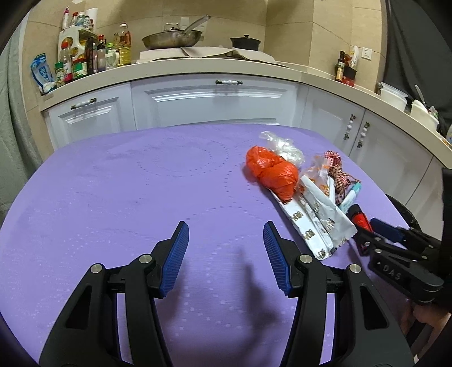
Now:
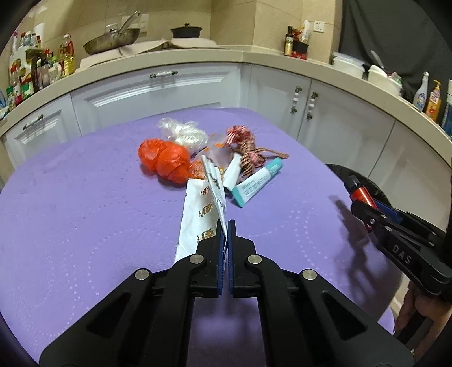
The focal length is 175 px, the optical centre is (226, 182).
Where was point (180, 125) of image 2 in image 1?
[282, 141]
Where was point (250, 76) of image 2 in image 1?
[306, 97]
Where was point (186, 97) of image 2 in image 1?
[246, 109]
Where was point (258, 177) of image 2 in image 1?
[350, 198]
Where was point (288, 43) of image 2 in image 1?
[340, 68]
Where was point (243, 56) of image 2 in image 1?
[301, 77]
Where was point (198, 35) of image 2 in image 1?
[256, 48]
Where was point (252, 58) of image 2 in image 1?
[309, 79]
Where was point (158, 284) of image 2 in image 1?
on the gripper
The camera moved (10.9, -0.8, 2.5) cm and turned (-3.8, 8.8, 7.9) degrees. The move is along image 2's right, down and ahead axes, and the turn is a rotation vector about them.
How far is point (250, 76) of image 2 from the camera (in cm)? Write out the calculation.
Match in image 1: (306, 97)
Lens distortion: too large to triangulate
Depth by eye ≈ 75.1 cm
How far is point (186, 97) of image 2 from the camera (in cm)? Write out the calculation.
Match in image 1: (246, 109)
Lens distortion: too large to triangulate
Depth by eye ≈ 70.7 cm
